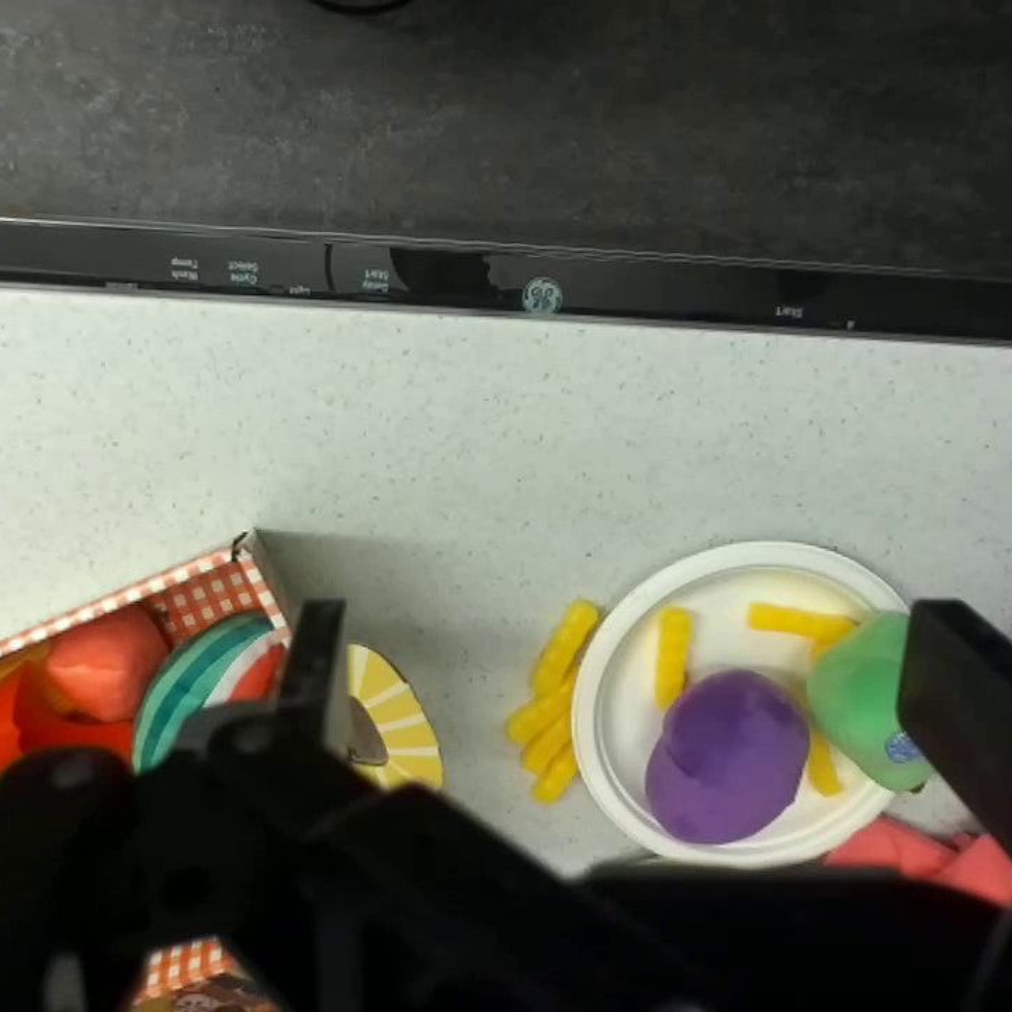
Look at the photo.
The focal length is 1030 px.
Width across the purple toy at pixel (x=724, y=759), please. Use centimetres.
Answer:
roughly 6.3 centimetres
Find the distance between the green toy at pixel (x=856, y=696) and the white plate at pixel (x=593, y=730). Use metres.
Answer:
roughly 0.121 metres
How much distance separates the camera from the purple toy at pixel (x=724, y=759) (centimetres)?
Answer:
roughly 45.8 centimetres
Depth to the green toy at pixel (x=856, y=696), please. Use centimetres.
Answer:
roughly 45.7 centimetres
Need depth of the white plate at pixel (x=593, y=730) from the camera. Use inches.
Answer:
roughly 19.8 inches
